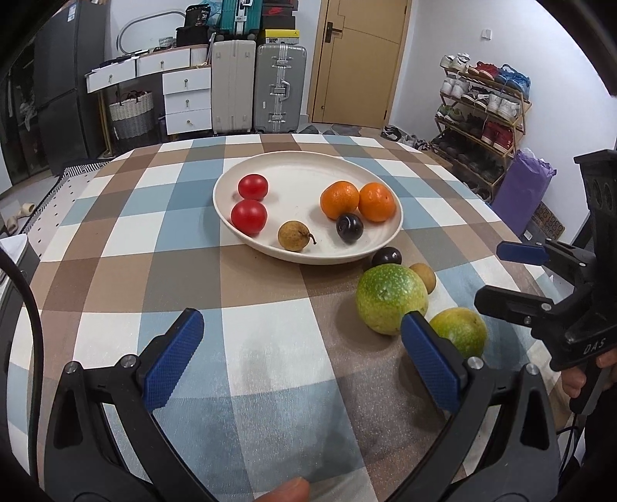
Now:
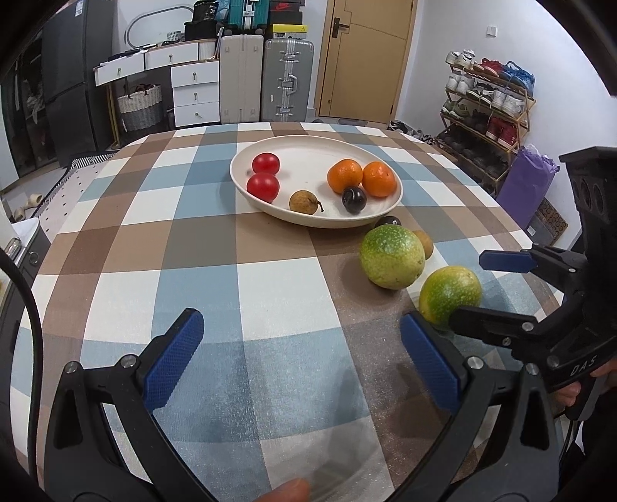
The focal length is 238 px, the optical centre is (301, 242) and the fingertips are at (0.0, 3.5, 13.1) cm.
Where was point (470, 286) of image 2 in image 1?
[476, 334]
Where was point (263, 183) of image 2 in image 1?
[248, 213]
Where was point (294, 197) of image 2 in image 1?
[283, 229]
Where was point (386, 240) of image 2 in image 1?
[387, 287]
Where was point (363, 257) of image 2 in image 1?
[359, 302]
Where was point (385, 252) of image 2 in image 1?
[385, 301]
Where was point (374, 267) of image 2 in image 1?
[372, 315]
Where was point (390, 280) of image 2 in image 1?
[389, 329]
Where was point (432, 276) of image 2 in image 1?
[436, 320]
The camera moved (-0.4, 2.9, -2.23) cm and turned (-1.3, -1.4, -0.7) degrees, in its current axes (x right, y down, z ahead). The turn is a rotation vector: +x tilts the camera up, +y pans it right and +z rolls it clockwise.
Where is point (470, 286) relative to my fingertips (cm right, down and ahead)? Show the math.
In image 1: (476, 334)
Lens distortion: too large to triangulate
Depth ≈ 13.9 cm
Right of the camera ≈ 12.3 cm
Down from the camera ≈ 3.2 cm
Offset = (right, down, depth) - fingertips = (12.3, 3.2, 13.9) - (0.0, 3.5, 13.1) = (12.3, -0.3, 0.8) cm
Would closing now pinch that exact spot? no
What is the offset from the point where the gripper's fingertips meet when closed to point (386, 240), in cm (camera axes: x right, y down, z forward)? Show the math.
In image 1: (387, 287)
Lens distortion: small
With the camera's turn undone = (387, 287) rotated by (1.3, 1.4, 0.7) degrees = (393, 283)
Disparity in y = 283 - 240 = 43 px
Pixels from centre = 283 - 242 = 41 px
Depth = (focal length * move down - pixels from centre * move ahead) / disparity = (238 * 2.9 - 41 * (-2.23)) / 43 = (690.2 - (-91.43)) / 43 = 781.63 / 43 = 18.2 cm
Right of the camera ≈ 6.8 cm
Down from the camera ≈ -0.1 cm
Offset = (right, down, depth) - fingertips = (6.8, -0.1, 18.2) - (0.0, 3.5, 13.1) = (6.8, -3.6, 5.1) cm
Would closing now pinch that exact spot? no
